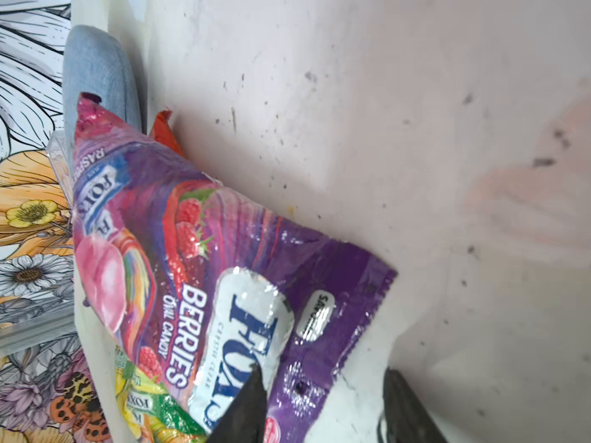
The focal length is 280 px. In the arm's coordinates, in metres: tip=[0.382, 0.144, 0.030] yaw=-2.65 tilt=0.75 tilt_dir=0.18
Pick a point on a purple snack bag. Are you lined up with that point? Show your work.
Purple snack bag: at (217, 288)
Where the gripper would land if it went straight down: (350, 359)
Offset right in the picture: about -0.043 m
Offset up in the picture: about 0.024 m
Picture right, in the arm's axes = (cos(yaw), sin(yaw)) = (cos(-2.65), sin(-2.65)) = (-0.882, -0.472)
Picture up, in the arm's axes = (-sin(yaw), cos(yaw)) = (0.472, -0.882)
Move = offset right * picture right + offset up * picture up = -0.043 * (-0.882, -0.472) + 0.024 * (0.472, -0.882) = (0.049, -0.001) m
New position = tip + move = (0.382, 0.144) + (0.049, -0.001) = (0.431, 0.143) m
Length of the move = sqrt(0.049^2 + (-0.001)^2) = 0.049 m
Lined up (within 0.02 m)? 0.049 >= 0.02, so no
